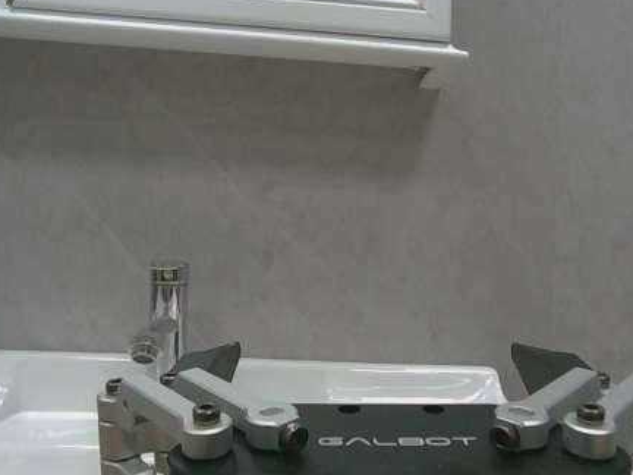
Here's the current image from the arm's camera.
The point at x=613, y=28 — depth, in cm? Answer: about 75.2 cm
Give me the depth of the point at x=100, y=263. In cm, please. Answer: about 72.9 cm
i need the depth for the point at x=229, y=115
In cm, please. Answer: about 73.5 cm
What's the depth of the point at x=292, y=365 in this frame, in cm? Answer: about 72.0 cm
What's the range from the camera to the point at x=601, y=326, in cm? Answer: about 75.1 cm
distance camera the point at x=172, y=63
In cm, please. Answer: about 73.3 cm
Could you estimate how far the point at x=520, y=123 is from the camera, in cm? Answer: about 74.8 cm
